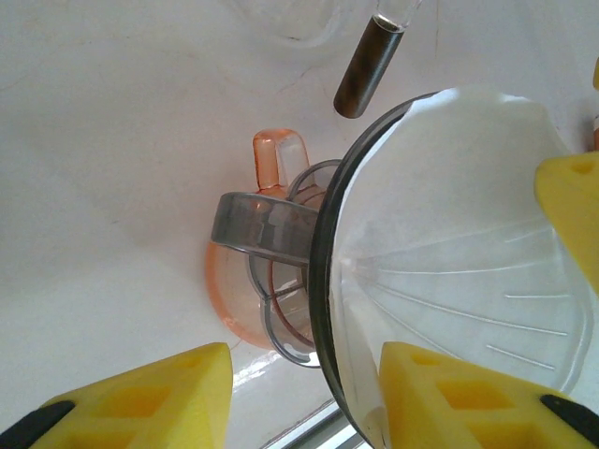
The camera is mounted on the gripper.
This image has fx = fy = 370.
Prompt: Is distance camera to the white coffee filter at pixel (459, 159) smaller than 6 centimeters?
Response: no

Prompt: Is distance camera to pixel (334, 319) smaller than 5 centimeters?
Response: no

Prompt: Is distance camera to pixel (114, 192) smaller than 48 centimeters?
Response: yes

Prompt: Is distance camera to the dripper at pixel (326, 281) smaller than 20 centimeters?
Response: yes

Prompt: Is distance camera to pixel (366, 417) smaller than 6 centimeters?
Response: no

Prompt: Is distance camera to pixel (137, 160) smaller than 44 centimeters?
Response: yes

